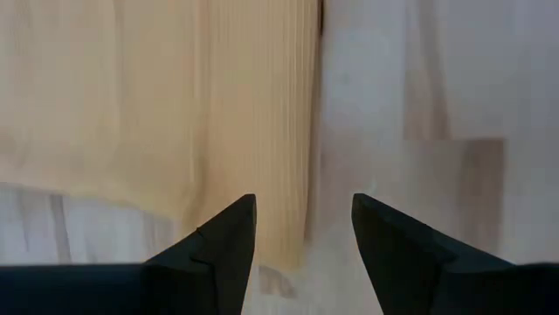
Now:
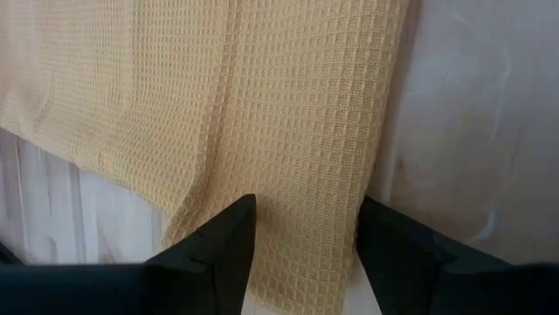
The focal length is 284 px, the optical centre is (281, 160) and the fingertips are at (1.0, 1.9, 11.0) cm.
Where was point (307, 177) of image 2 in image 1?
[272, 175]
